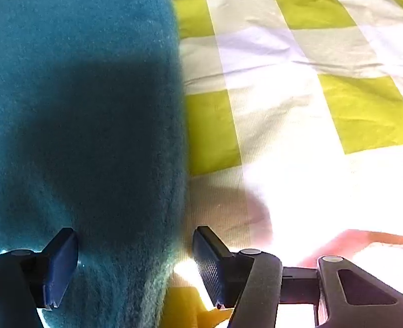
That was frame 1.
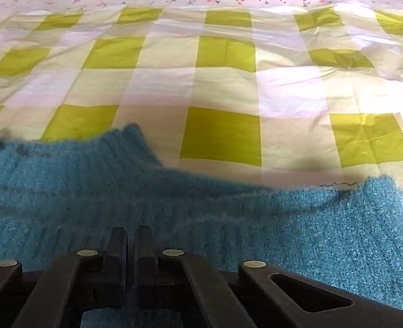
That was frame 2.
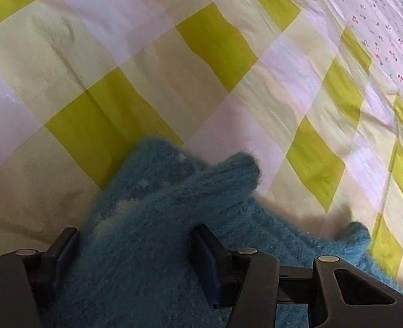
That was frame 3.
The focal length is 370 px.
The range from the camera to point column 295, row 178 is 0.25 m.
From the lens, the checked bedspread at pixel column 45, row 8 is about 0.17 m away.
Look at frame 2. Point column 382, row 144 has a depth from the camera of 0.25 m.
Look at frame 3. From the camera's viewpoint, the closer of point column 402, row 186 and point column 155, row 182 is point column 155, row 182.
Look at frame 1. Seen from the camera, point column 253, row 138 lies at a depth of 0.20 m.
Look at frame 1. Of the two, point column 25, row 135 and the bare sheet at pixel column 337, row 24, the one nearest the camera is point column 25, row 135.
